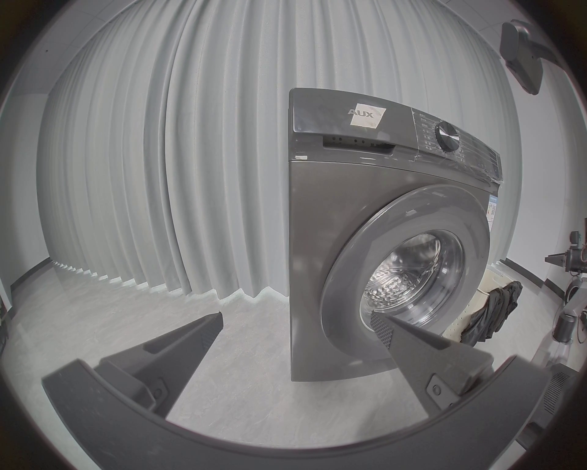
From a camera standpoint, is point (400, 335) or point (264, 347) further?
point (264, 347)

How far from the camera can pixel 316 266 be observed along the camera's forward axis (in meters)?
0.29

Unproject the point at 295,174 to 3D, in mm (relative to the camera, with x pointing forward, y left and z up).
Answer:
(237, -3, 94)

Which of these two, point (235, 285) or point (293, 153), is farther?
point (235, 285)

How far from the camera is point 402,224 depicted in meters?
0.24

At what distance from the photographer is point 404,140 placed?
20.3 centimetres

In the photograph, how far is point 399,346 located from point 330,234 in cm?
21.5

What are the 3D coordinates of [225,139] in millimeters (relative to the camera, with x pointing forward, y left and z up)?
(664, 329, 461)

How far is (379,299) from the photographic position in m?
0.47

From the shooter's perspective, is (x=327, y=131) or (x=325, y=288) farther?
(x=325, y=288)

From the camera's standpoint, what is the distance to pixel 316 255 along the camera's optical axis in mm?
283

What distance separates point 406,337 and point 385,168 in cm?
25.0

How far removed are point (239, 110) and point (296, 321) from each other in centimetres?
84.8

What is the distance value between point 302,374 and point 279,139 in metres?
0.96

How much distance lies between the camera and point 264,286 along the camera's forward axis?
38.27 inches

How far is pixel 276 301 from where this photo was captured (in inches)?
35.77

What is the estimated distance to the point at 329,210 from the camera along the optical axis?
255 mm

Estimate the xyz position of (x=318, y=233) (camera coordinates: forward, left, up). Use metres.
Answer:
(0.270, -0.042, 0.002)

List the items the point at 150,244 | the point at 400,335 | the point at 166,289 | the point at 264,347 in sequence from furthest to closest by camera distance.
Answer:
the point at 166,289 > the point at 150,244 > the point at 264,347 > the point at 400,335

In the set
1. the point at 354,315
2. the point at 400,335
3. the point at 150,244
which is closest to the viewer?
the point at 400,335

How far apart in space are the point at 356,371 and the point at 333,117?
0.73m

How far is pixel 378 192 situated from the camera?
0.795 feet

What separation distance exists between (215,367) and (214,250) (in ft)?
1.88
